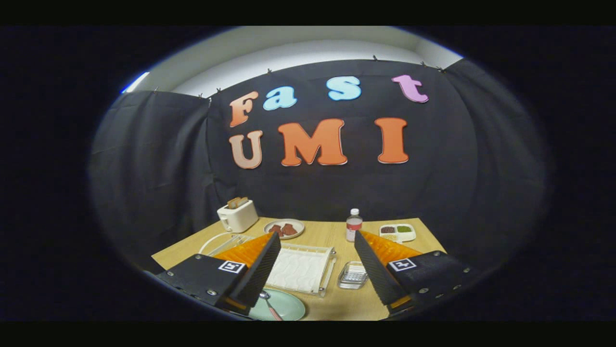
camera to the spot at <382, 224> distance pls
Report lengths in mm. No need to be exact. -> 741 mm.
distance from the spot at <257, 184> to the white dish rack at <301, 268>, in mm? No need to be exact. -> 674 mm.
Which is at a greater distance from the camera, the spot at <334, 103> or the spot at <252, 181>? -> The spot at <252, 181>.
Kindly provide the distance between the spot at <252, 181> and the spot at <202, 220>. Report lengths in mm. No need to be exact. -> 655 mm.
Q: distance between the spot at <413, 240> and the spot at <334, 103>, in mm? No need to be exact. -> 835 mm.
